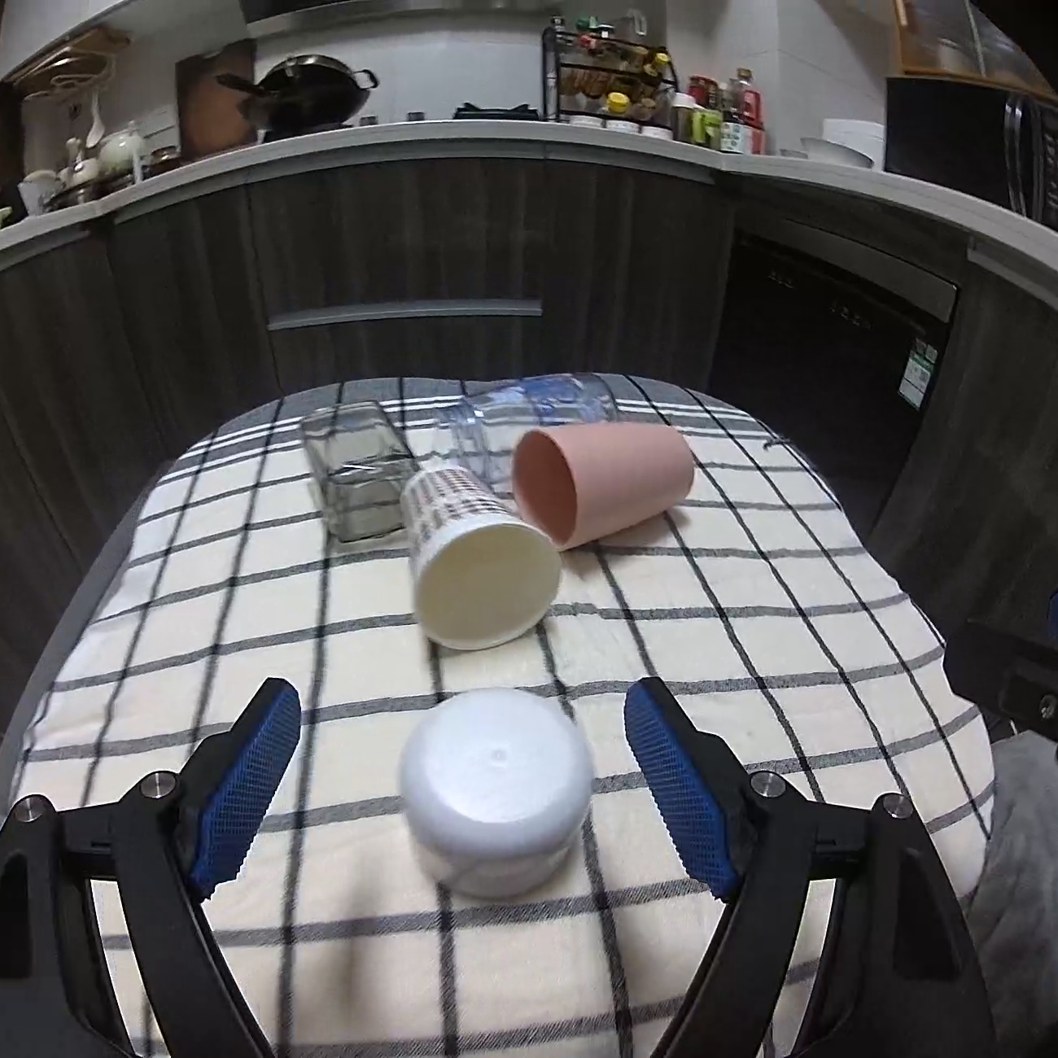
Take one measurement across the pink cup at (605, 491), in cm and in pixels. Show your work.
Actual size: about 6.5 cm
Opposite edges: (596, 423), (611, 533)
Apparent size = sqrt((611 - 596)^2 + (533 - 423)^2) = 111 px
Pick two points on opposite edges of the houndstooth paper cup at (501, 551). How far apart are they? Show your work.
Actual size: about 6.6 cm
Opposite edges: (411, 564), (553, 545)
Apparent size = sqrt((553 - 411)^2 + (564 - 545)^2) = 143 px
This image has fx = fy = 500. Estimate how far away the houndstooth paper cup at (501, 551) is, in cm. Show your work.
Depth = focal length * actual size / apparent size = 500 * 6.6 / 143 = 23.1 cm
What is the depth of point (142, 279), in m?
0.84
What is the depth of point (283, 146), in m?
0.68
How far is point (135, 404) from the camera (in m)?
1.00
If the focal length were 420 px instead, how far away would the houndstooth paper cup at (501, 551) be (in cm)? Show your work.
Depth = focal length * actual size / apparent size = 420 * 6.6 / 143 = 19.4 cm
